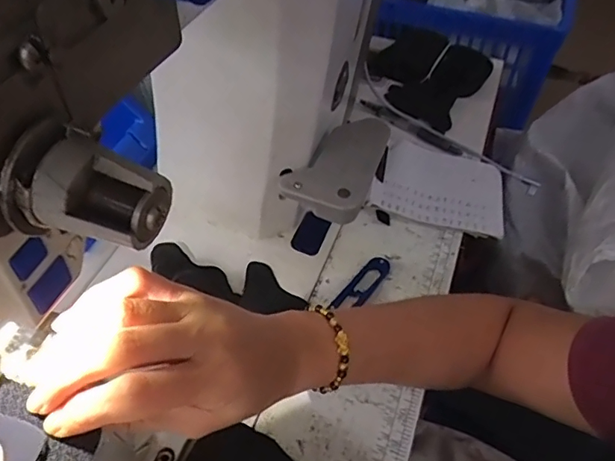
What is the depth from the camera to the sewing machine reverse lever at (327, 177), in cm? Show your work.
Edges: (375, 118), (323, 219)
Physical span across the line of sight: about 10.2 cm
Span in the image = sqrt((375 - 323)^2 + (219 - 118)^2) = 114 px
Focal length: about 500 px
Depth = focal length * physical span / span in the image = 500 * 10.2 / 114 = 44.7 cm
